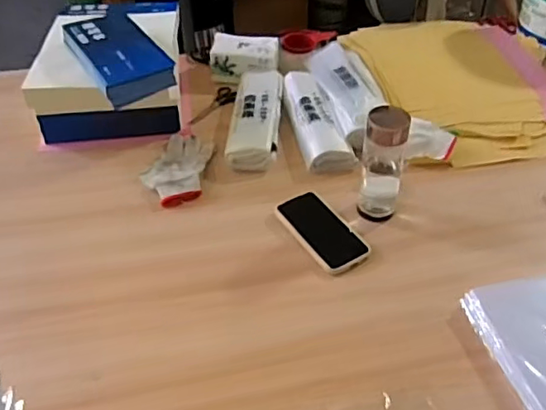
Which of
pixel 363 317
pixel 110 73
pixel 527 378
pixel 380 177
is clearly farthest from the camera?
pixel 110 73

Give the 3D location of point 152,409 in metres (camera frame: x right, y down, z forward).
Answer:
(-0.142, 0.242, 0.662)

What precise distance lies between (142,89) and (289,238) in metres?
0.37

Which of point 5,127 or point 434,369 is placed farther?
point 5,127

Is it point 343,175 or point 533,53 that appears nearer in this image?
point 343,175

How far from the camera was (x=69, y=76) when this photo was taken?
3.334 feet

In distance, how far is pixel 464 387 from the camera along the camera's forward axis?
0.68 m

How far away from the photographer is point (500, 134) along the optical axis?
1.07m

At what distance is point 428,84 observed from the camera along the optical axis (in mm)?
1169

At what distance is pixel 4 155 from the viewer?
102.2 cm

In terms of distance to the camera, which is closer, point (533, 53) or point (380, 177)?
point (380, 177)

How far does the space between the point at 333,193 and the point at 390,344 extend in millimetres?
297

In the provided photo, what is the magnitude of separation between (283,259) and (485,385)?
0.33m

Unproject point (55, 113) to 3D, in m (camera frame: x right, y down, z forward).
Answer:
(-0.400, -0.169, 1.017)

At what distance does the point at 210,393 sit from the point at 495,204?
0.57 metres

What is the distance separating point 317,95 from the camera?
110.9cm

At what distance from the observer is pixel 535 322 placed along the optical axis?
72.1 cm

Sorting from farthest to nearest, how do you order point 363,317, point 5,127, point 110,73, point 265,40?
point 265,40 > point 5,127 > point 110,73 > point 363,317

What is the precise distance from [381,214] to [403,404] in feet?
1.06

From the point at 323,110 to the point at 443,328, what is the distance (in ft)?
1.60

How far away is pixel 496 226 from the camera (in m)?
0.89

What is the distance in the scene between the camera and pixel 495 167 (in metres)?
1.00

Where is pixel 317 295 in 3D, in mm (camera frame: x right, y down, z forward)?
(66, 130, 798)
